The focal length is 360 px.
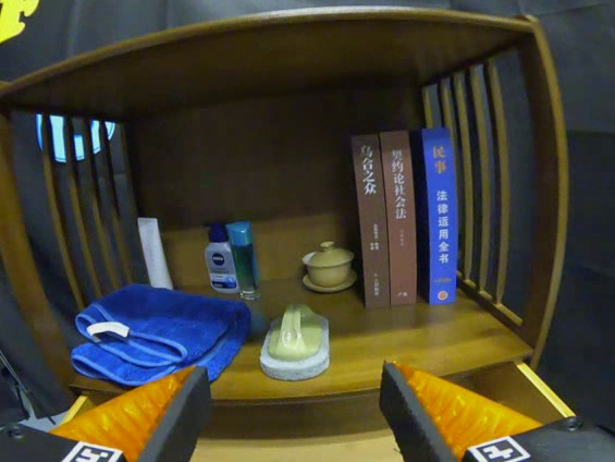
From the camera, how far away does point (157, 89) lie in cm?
39.3

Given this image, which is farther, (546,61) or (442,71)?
(442,71)

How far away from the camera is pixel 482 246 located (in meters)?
0.435

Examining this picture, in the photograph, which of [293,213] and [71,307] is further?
[71,307]

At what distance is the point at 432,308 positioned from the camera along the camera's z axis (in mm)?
460

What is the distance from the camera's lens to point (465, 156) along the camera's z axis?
458 millimetres

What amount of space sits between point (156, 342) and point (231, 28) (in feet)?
1.165

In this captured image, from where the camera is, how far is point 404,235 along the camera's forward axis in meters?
0.466

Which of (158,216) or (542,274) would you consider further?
(158,216)

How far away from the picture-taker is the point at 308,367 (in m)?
0.332

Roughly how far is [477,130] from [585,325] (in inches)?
28.82

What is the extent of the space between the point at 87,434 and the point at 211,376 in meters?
0.282

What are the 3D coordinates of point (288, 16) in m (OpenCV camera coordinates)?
(-0.013, -0.192, 0.231)

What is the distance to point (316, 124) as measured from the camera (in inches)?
23.46

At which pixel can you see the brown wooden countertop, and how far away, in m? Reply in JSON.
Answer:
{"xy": [419, 341], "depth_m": 0.383}

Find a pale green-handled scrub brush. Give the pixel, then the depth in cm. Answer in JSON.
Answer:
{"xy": [297, 344], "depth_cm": 34.6}

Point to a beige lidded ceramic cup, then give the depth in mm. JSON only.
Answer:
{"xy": [330, 267], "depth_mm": 538}

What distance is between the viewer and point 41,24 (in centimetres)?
74.5

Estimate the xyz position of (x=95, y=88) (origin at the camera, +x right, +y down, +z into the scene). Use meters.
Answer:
(-0.235, -0.182, 0.315)

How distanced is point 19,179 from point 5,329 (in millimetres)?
644

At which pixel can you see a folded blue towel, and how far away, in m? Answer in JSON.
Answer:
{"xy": [157, 336], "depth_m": 0.345}
